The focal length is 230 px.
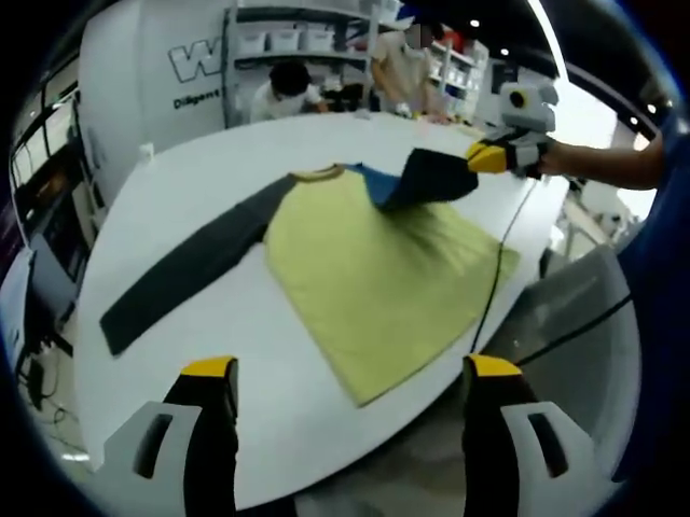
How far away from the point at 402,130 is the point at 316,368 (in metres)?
1.04

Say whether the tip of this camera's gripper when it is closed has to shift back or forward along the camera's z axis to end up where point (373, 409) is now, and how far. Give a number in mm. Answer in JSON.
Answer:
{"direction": "forward", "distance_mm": 55}

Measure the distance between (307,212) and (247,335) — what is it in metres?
0.23

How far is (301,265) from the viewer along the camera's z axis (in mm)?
295

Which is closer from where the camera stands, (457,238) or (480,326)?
(480,326)

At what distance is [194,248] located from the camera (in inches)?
11.69

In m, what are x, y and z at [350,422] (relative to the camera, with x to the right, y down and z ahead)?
(0.000, 0.146, 0.169)

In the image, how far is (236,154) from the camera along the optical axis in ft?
1.93

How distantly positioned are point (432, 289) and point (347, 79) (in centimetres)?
318.0

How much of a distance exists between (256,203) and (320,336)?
28.3cm

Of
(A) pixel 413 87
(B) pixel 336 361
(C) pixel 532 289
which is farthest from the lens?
(A) pixel 413 87

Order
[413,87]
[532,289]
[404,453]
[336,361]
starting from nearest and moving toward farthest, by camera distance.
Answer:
[404,453] → [336,361] → [532,289] → [413,87]

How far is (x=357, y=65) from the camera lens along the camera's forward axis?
2.25 metres

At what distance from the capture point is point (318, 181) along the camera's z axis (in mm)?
459

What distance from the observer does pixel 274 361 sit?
0.20 m

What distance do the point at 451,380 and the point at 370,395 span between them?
8.8 cm

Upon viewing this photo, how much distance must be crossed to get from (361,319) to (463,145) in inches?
41.41

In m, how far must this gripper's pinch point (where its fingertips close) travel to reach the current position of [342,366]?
0.10

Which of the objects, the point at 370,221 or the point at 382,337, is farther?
the point at 370,221

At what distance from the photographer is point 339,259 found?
0.31 meters

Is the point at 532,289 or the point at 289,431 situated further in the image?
the point at 532,289

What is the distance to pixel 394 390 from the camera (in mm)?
194

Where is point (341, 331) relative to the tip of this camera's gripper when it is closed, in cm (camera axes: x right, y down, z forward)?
(-0.8, 2.5, 11.1)

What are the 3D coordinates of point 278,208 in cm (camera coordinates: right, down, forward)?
(-12.6, -9.0, 38.0)

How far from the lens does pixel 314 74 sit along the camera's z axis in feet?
6.92

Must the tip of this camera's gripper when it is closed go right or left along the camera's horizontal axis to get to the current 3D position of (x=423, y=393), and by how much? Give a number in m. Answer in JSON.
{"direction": "right", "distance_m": 0.074}

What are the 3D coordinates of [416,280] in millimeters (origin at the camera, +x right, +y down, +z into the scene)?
(87, 27, 294)
